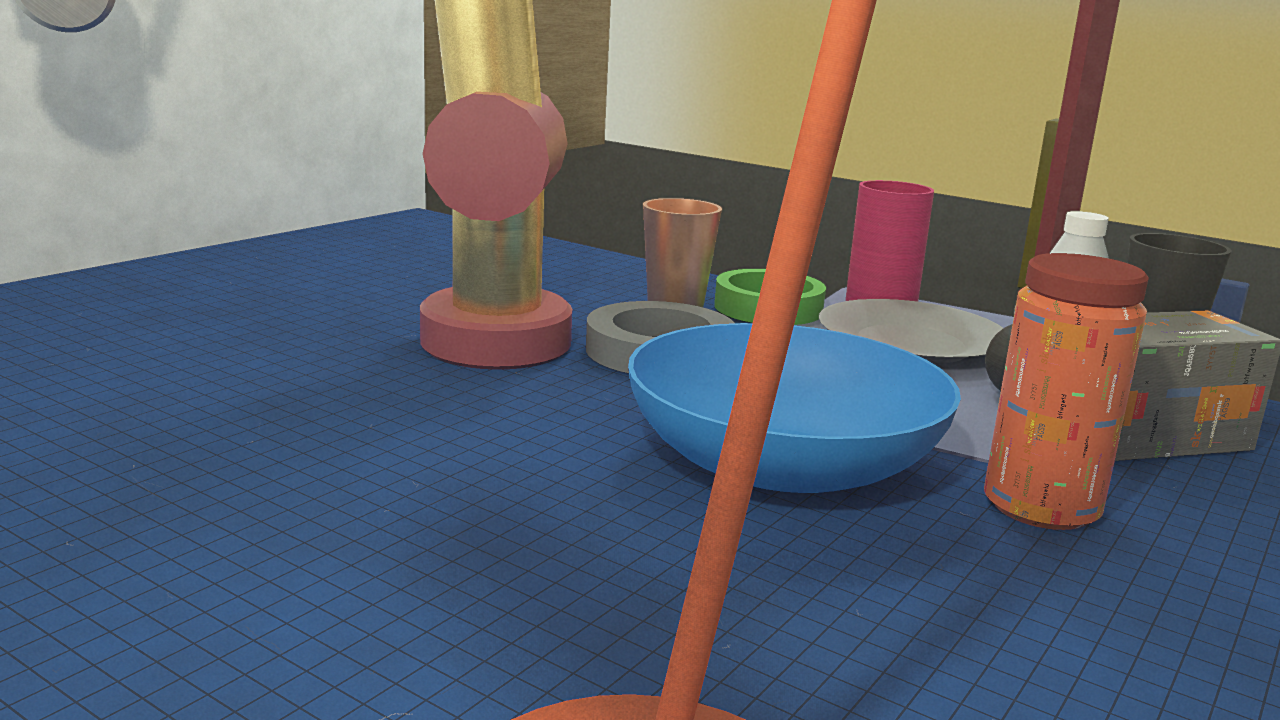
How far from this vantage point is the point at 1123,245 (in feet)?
14.779

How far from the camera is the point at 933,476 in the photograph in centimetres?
67.6

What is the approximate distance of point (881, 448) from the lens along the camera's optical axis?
58.5 cm

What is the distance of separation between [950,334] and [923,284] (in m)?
2.891

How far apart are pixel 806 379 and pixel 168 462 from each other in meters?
0.405

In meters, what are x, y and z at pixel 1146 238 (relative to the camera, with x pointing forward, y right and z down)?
(0.848, 0.389, -0.093)

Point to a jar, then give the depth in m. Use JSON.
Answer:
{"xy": [1065, 389], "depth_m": 0.586}

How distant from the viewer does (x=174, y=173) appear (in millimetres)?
1051

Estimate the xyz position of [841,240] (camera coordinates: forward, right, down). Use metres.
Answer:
(4.300, 0.784, -0.465)

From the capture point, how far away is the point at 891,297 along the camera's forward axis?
990 millimetres

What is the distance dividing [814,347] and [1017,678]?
315mm

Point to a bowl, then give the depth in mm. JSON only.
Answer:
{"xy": [807, 402], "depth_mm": 743}

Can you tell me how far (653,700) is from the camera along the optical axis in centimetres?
42.3

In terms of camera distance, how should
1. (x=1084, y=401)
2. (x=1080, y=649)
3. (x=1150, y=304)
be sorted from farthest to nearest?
(x=1150, y=304) > (x=1084, y=401) > (x=1080, y=649)

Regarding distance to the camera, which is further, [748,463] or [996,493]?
[996,493]

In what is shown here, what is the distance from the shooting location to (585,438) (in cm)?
70.1

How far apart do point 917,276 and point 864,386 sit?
0.293 meters

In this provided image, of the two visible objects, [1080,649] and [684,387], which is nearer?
[1080,649]

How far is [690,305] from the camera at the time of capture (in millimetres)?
903
